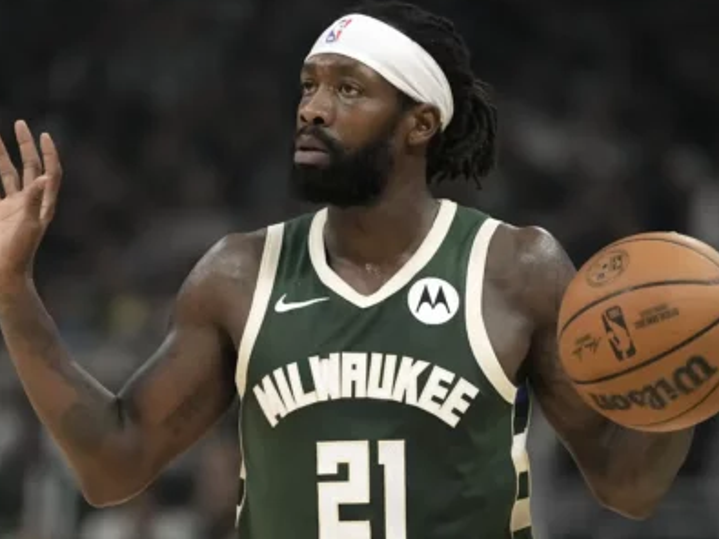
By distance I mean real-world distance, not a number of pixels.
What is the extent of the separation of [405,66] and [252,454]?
928mm

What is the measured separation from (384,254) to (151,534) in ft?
37.2

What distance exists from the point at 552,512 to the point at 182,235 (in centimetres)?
784

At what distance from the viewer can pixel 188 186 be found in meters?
28.8

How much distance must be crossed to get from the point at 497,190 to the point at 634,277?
18438mm

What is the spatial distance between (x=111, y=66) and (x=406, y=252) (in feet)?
76.7

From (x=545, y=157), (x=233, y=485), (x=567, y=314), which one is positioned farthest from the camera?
(x=545, y=157)

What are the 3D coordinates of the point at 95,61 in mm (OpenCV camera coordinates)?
(-2030, -1603, 32857)

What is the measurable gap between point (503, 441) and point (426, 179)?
842mm

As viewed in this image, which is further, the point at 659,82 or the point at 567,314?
the point at 659,82

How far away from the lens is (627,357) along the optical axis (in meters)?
8.61

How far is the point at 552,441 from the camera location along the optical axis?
20338 mm

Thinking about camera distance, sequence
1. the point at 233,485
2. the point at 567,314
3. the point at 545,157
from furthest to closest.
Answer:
the point at 545,157
the point at 233,485
the point at 567,314

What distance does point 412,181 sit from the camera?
971cm

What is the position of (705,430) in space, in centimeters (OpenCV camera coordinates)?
(174, 81, 2147)

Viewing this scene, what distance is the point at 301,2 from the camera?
34.0m

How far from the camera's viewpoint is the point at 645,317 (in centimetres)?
868

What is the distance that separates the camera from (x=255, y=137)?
100.0 ft

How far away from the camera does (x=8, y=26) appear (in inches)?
1344

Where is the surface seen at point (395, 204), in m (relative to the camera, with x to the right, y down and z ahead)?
(0.08, -0.15, 9.62)

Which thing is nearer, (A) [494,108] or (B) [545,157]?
(A) [494,108]

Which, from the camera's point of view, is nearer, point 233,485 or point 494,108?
point 494,108

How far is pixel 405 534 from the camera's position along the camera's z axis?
902 centimetres
